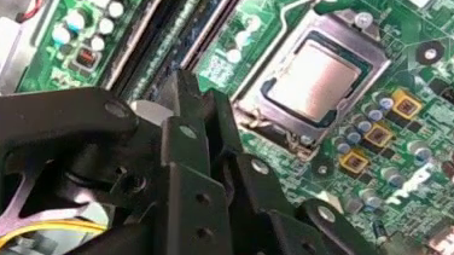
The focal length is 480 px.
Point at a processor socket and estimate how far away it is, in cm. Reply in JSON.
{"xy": [318, 69], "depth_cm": 21.5}
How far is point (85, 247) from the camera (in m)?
0.08
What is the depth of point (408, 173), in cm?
24.8
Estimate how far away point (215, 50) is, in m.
0.22
